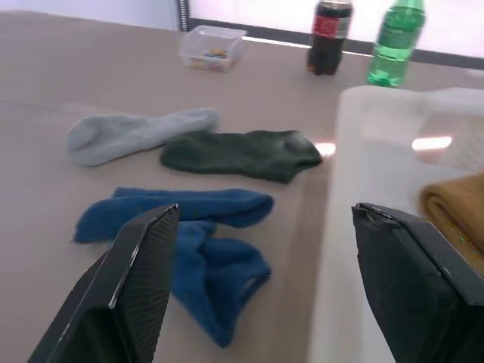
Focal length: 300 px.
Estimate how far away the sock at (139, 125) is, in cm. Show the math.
Physical span ≈ 15.9 cm
Opposite edges: (66, 149), (194, 109)
Span in the image = √((194 - 66)² + (149 - 109)²) = 134 px
Depth = focal length × physical span / span in the image = 300 × 15.9 / 134 = 35.6 cm
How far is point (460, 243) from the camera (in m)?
0.210
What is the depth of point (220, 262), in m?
0.225
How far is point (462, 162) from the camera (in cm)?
28.8
